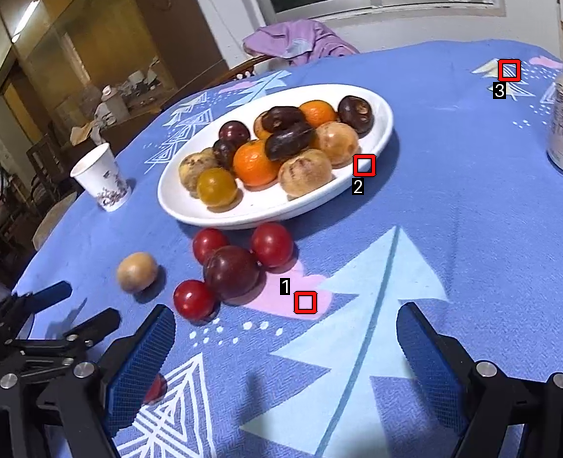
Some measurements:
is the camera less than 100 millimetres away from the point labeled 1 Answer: no
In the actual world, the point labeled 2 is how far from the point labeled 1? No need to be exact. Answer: 108 millimetres
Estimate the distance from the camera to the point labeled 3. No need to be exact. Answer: 297 millimetres
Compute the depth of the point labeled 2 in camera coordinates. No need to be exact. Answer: 215 millimetres
